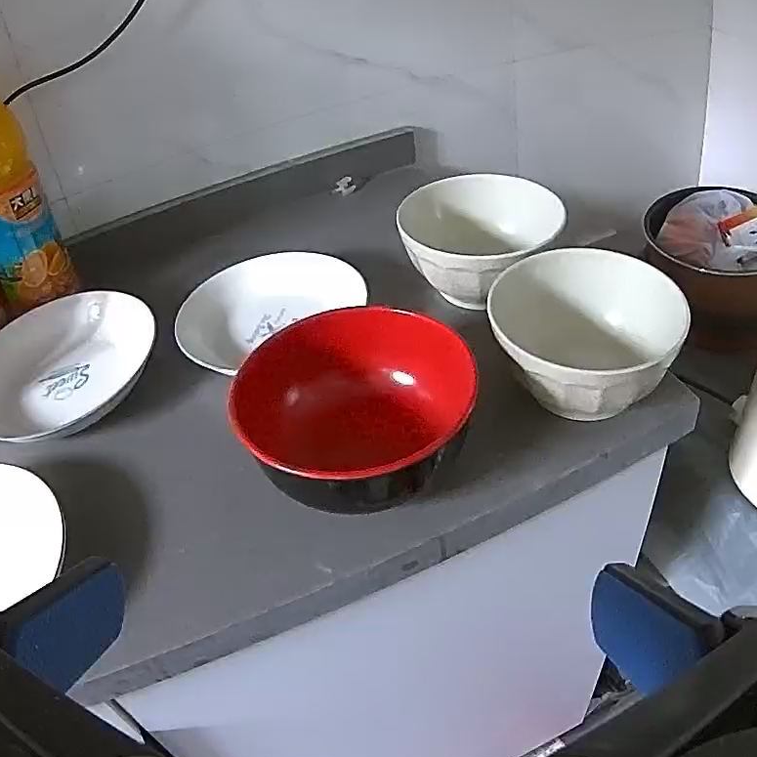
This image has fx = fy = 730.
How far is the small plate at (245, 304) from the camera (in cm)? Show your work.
Real span ≈ 17.1 cm
Edge pixels: (179, 348), (342, 261)
Span in the image = √((342 − 179)² + (348 − 261)²) = 185 px
Distance = focal length × real span ÷ span in the image = 730 × 17.1 ÷ 185 = 67.5 cm
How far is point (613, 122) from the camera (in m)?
0.980
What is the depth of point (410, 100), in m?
0.835
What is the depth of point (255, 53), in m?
0.723
